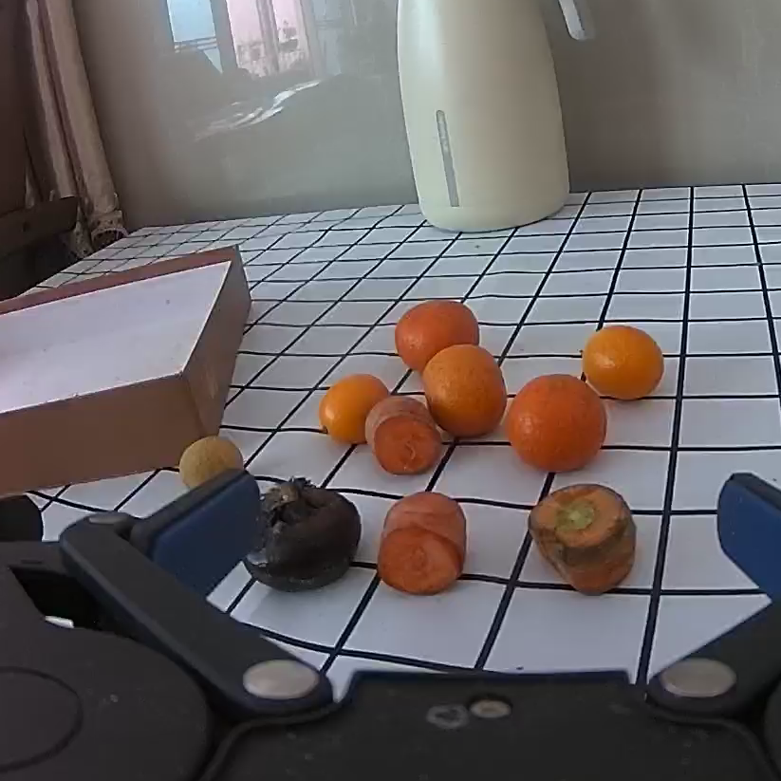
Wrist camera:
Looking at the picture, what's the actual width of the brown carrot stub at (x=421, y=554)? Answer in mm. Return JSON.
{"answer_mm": 27}
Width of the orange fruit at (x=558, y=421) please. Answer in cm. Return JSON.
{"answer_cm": 3.8}
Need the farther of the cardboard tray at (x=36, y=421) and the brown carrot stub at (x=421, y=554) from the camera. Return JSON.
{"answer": "cardboard tray"}
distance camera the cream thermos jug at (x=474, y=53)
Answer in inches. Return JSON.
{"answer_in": 20.6}
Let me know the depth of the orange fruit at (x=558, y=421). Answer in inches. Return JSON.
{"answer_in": 10.4}
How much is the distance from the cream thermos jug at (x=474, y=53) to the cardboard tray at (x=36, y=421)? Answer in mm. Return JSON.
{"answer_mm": 401}
